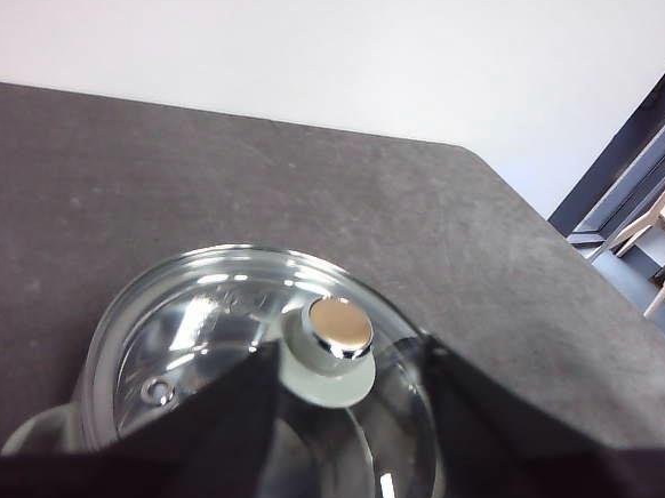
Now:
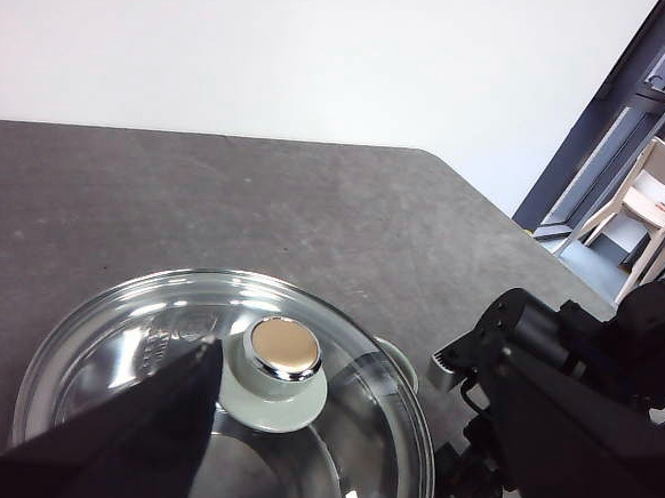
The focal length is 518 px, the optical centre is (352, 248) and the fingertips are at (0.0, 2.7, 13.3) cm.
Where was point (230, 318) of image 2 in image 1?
[281, 298]
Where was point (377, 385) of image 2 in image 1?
[417, 374]
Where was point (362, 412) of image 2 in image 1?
[399, 401]
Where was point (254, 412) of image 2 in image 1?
[306, 386]
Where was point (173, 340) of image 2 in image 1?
[224, 313]
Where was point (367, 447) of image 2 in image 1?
[401, 435]
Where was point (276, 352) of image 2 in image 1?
[332, 329]
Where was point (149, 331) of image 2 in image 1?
[205, 302]
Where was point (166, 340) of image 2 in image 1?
[218, 312]
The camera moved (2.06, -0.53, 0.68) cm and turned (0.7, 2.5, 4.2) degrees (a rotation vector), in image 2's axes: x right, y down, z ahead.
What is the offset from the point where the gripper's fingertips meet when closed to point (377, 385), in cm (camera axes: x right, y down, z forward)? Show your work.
In image 1: (417, 374)
Lens distortion: small
With the camera's turn undone = (417, 374) rotated by (-0.7, -2.5, -4.2) degrees = (404, 376)
Parallax in x = 404 - 377 = 27 px
Pixels from centre = 404 - 352 = 52 px
Depth = (focal length * move right - pixels from centre * move ahead) / parallax = (518 * 2.06 - 52 * 0.68) / 27 = (1067.08 - 35.36) / 27 = 1031.72 / 27 = 38.2 cm
Right of the camera = (x - centre x) * depth / focal length = (377 - 352) * 38.2 / 518 = 1.8 cm
Down from the camera = (y - centre y) * depth / focal length = (385 - 248) * 38.2 / 518 = 10.1 cm
From the fingertips = (right, down, depth) - fingertips = (1.8, 10.1, 38.2) - (0.0, 2.7, 13.3) = (1.8, 7.4, 24.9) cm
Between the fingers? no
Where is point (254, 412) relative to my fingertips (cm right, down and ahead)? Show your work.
In image 1: (306, 386)
Lens distortion: small
With the camera's turn undone = (306, 386) rotated by (-0.7, -2.5, -4.2) degrees = (294, 397)
Parallax in x = 294 - 254 = 40 px
Pixels from centre = 294 - 352 = -58 px
Depth = (focal length * move right - pixels from centre * move ahead) / parallax = (518 * 2.06 - (-58) * 0.68) / 40 = (1067.08 - (-39.44)) / 40 = 1106.52 / 40 = 27.7 cm
Right of the camera = (x - centre x) * depth / focal length = (254 - 352) * 27.7 / 518 = -5.2 cm
Down from the camera = (y - centre y) * depth / focal length = (412 - 248) * 27.7 / 518 = 8.8 cm
From the fingertips = (right, down, depth) - fingertips = (-5.2, 8.8, 27.7) - (0.0, 2.7, 13.3) = (-5.2, 6.1, 14.4) cm
Between the fingers? no
